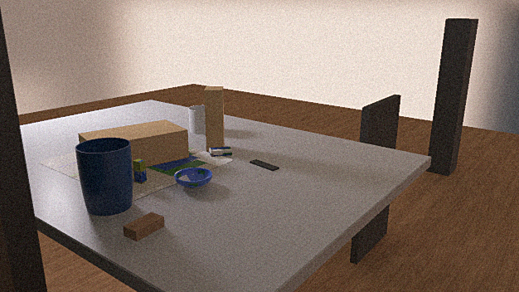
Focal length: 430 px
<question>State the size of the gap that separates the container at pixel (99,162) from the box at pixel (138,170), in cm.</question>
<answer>6.6cm.</answer>
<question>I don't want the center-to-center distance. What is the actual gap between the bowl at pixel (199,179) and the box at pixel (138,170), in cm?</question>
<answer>6.7cm.</answer>
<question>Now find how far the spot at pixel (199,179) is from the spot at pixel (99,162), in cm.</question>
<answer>25.2cm.</answer>
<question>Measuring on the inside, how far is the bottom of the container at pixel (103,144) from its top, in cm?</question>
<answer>12.0cm.</answer>
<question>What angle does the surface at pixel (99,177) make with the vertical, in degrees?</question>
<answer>2 degrees.</answer>
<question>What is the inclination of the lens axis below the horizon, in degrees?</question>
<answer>18 degrees.</answer>
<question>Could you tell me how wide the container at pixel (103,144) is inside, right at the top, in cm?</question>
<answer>9.3cm.</answer>
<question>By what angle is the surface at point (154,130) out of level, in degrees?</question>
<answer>0 degrees.</answer>
